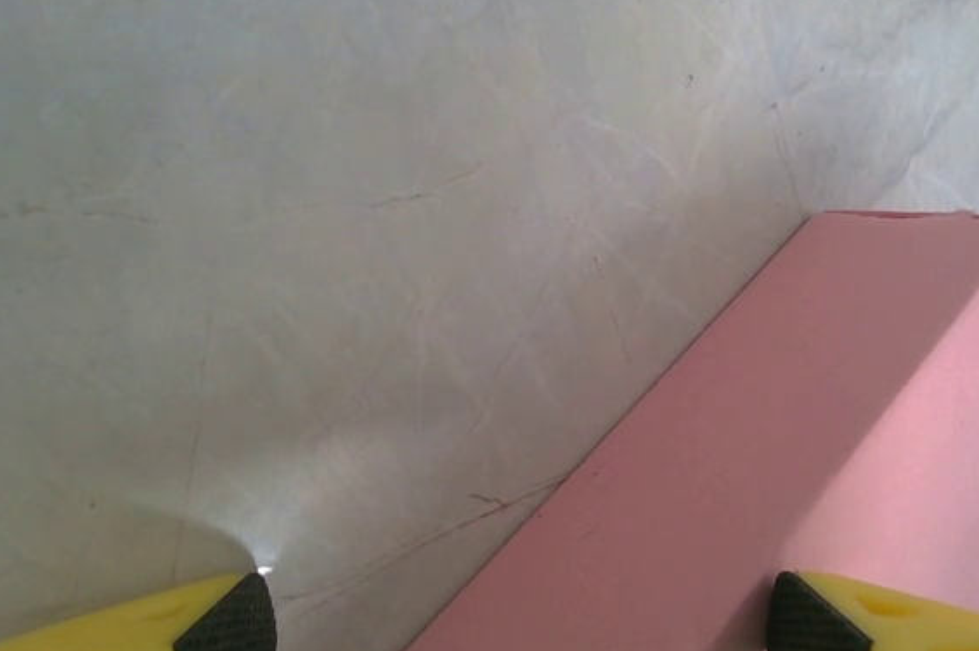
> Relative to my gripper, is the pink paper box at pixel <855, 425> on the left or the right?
right
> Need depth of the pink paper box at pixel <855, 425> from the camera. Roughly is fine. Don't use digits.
ten centimetres
